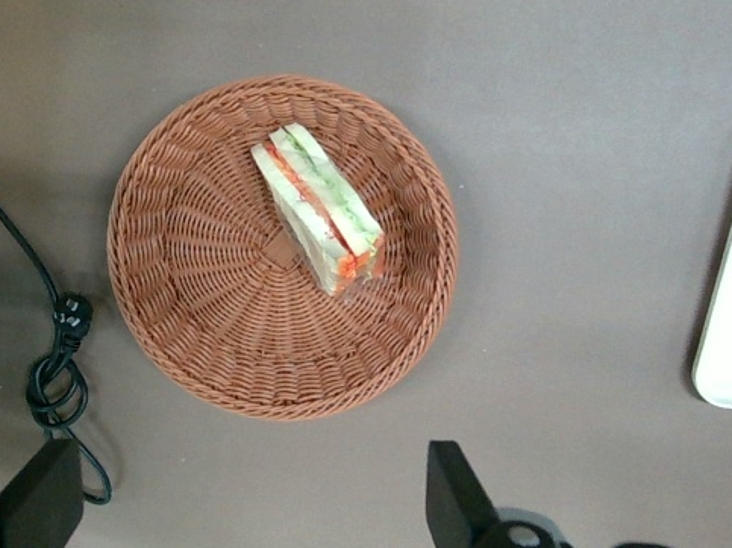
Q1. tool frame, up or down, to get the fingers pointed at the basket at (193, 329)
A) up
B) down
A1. B)

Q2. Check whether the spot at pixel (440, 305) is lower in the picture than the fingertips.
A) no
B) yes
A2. A)

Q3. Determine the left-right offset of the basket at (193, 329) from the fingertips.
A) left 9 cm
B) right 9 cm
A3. A)

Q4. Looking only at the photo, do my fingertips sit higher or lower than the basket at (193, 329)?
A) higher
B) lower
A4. B)

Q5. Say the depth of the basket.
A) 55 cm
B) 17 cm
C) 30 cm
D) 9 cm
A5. A)

